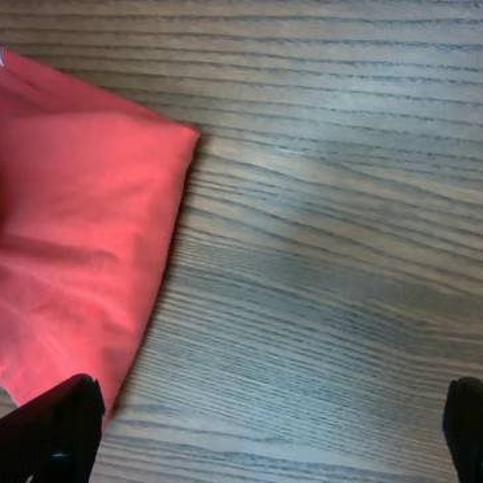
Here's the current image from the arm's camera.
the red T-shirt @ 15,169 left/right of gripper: left
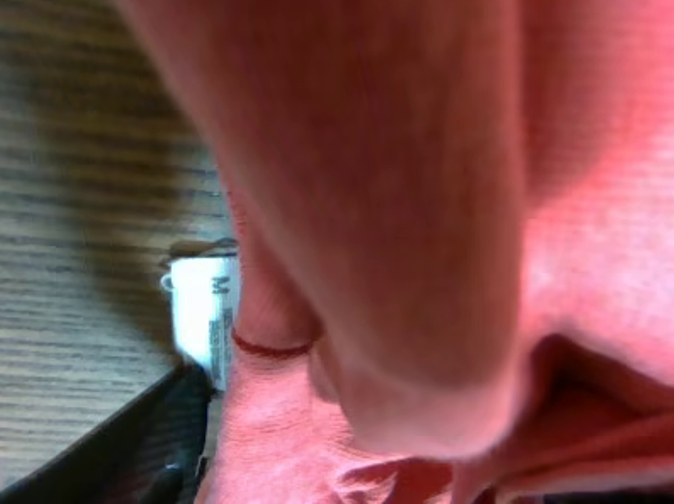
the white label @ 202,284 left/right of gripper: left
